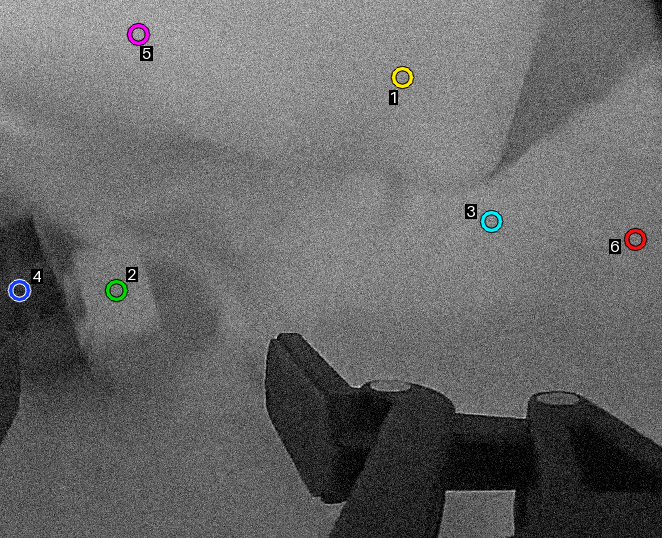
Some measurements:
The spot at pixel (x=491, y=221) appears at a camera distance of 9.9 inches.
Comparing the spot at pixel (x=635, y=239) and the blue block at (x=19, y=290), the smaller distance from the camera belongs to the blue block at (x=19, y=290).
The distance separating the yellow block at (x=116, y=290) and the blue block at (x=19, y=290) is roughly 1.3 inches.
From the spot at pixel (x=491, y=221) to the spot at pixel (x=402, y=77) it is 2.3 inches.
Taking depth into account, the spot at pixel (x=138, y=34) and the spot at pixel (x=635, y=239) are 6.9 inches apart.
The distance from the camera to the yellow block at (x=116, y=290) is 8.1 inches.
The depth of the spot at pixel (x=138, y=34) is 8.9 inches.
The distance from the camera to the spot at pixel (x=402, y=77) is 8.8 inches.
